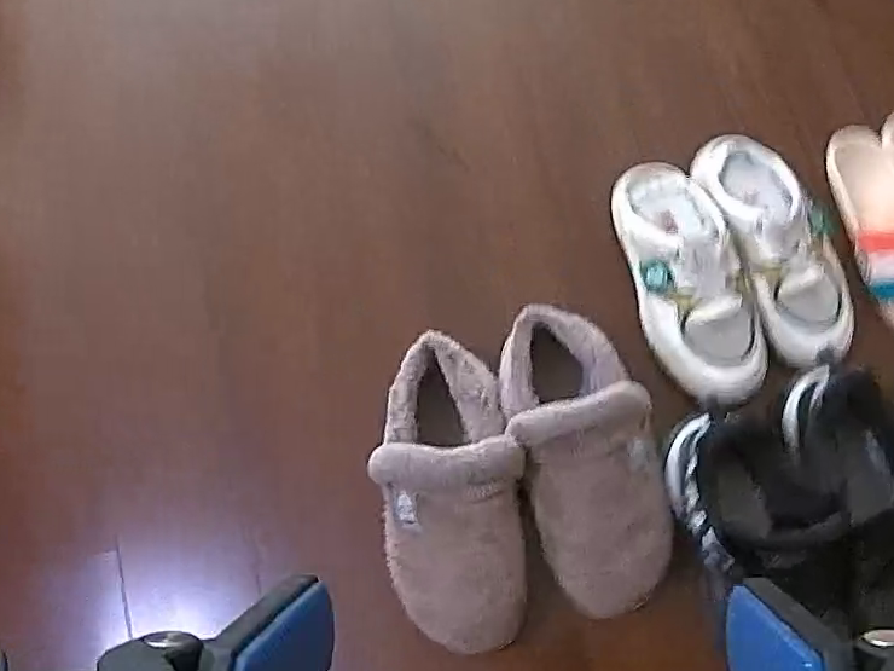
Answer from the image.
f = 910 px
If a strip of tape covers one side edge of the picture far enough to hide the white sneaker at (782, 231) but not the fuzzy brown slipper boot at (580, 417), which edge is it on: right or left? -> right
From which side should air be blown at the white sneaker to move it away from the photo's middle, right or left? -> left
